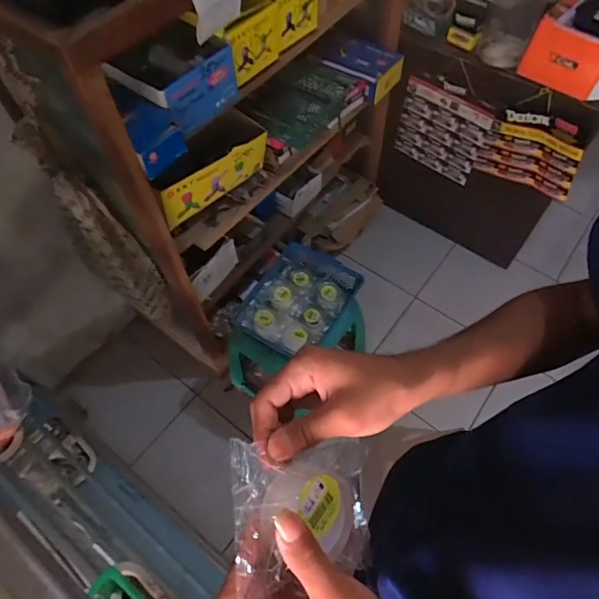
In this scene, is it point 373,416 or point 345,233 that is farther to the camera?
point 345,233

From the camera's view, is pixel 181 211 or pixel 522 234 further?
pixel 522 234

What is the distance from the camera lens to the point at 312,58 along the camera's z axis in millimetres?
1430

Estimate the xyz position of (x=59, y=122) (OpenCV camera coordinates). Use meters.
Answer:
(-0.442, -0.326, 0.832)

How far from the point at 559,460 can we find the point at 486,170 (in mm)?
1575

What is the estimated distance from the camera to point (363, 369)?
0.32m

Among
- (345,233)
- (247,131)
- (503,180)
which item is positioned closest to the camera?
(247,131)

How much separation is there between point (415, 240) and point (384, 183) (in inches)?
11.58

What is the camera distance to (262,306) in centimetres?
120.5

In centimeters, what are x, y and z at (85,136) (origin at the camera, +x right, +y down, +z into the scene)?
(-40.2, -30.6, 84.7)

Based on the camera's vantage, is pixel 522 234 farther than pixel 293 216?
Yes

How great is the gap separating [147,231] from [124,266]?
132mm

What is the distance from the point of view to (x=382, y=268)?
196.9cm

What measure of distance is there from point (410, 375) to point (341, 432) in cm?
6.6

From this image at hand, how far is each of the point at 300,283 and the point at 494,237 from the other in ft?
3.85

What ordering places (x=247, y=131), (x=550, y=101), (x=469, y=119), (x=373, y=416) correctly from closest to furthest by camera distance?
1. (x=373, y=416)
2. (x=247, y=131)
3. (x=550, y=101)
4. (x=469, y=119)

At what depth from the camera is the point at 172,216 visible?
104.8cm

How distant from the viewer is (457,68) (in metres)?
1.39

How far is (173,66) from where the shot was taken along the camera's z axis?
90.5cm

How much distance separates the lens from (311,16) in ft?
3.59

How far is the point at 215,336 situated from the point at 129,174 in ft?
2.66

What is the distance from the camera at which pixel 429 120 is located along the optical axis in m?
1.65

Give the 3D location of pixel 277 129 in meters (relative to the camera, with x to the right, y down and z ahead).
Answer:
(-0.058, -0.451, 1.198)
